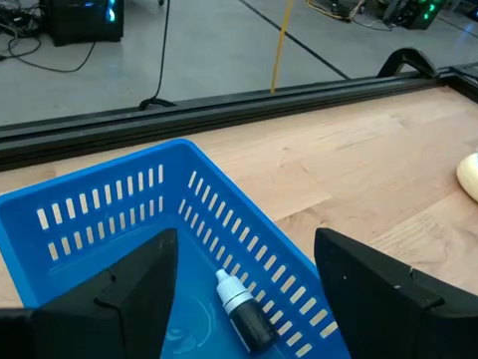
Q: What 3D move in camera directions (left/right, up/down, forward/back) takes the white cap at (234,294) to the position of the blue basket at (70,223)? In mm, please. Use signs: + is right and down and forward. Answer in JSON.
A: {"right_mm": -90, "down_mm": -40, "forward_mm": -4}
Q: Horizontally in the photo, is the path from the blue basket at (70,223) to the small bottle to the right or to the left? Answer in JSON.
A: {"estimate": "right"}
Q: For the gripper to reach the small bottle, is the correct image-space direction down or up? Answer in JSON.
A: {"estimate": "down"}
